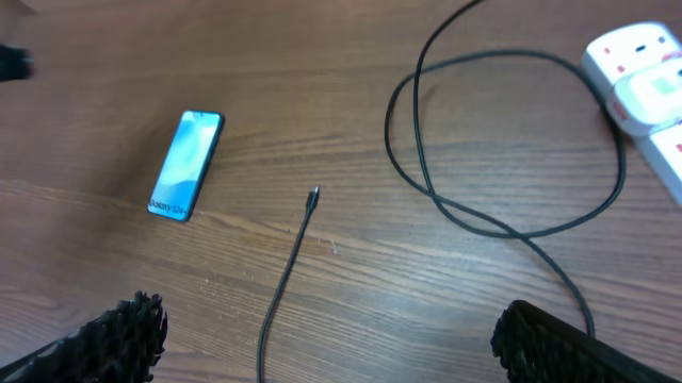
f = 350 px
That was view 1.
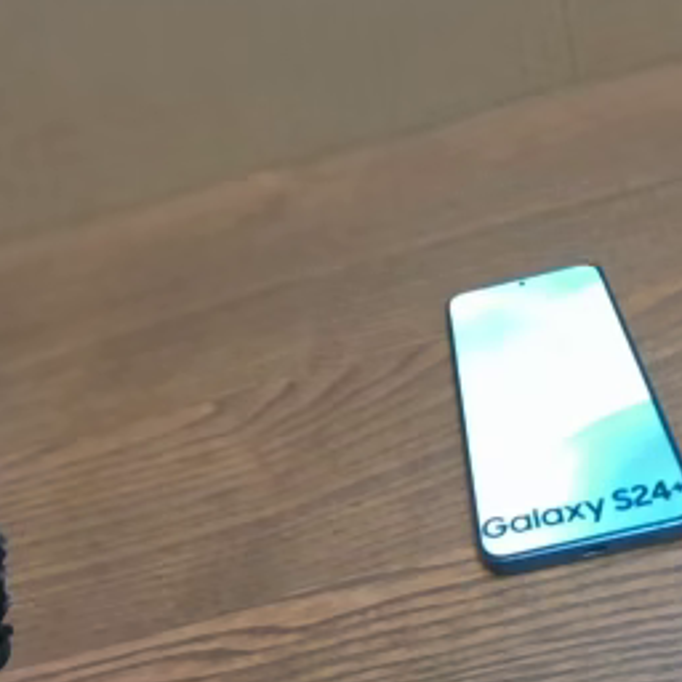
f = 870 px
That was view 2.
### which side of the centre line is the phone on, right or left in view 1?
left

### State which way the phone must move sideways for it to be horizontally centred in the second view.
left

